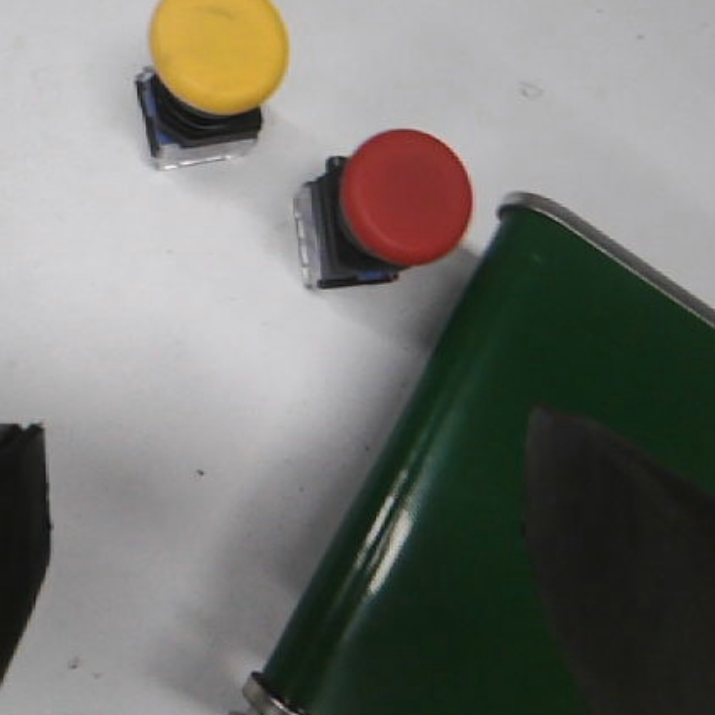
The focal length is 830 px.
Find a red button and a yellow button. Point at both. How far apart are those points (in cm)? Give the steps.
Red button: pixel (407, 192), depth ≈ 23.0 cm
Yellow button: pixel (219, 39), depth ≈ 22.6 cm
Difference across the image ≈ 6.6 cm
Depth difference = 23.0 − 22.6 = 0.4 cm
Total distance = √(difference across the image² + depth difference²) = √(6.6² + 0.4²) = 6.6 cm
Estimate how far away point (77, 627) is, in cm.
26.6
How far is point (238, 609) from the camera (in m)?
0.277
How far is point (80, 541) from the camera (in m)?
0.270
